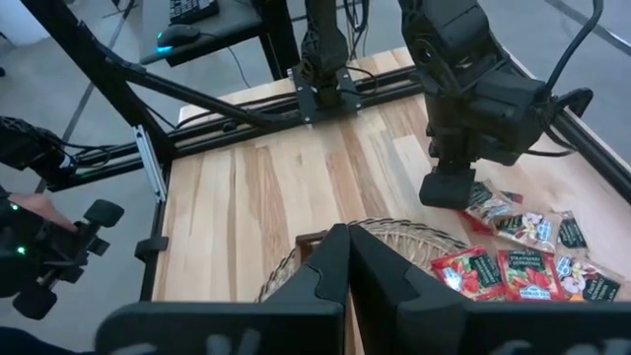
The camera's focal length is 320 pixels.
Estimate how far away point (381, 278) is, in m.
0.068
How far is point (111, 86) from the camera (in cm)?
53.9
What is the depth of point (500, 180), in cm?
50.7
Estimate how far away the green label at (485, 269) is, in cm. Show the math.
Physical size ≈ 4.1 cm
Opposite edges: (478, 256), (493, 285)
Apparent size = √((493 - 478)² + (285 - 256)²) = 33 px
Distance = focal length · physical size / apparent size = 320 · 4.1 / 33 = 39.8 cm
